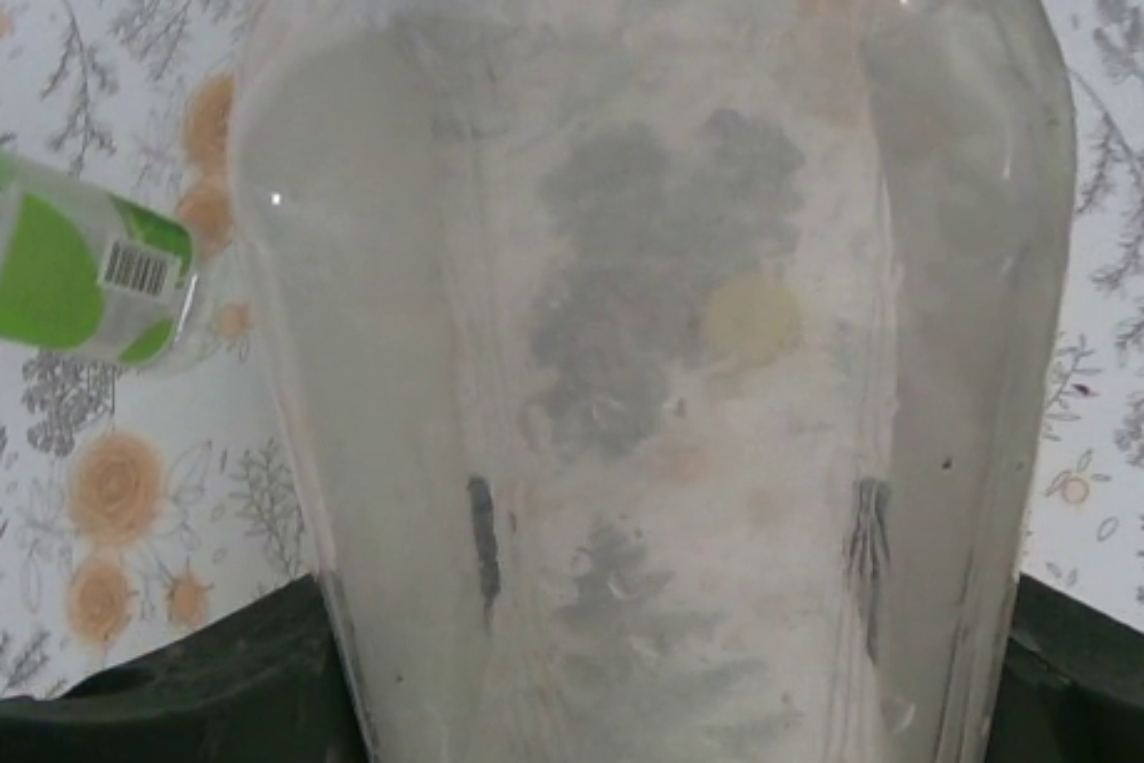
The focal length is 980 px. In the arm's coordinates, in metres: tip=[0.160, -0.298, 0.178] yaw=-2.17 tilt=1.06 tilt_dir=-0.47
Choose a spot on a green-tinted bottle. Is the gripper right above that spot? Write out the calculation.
Green-tinted bottle: pixel (26, 248)
Going straight down, the gripper lands at: (797, 521)
Gap right in the picture ≈ -0.209 m
Gap up in the picture ≈ 0.075 m
Picture right, in the arm's axes = (cos(yaw), sin(yaw)) = (cos(-2.17), sin(-2.17)) = (-0.564, -0.826)
Picture up, in the arm's axes = (-sin(yaw), cos(yaw)) = (0.826, -0.564)
Move = gap right × picture right + gap up × picture up = -0.209 × (-0.564, -0.826) + 0.075 × (0.826, -0.564) = (0.180, 0.130) m
Target = tip + move = (0.160, -0.298) + (0.180, 0.130) = (0.340, -0.168) m
Distance to move = √(0.180² + 0.130²) = 0.222 m
Lined up (within 0.02 m)? 0.222 ≥ 0.02, so no
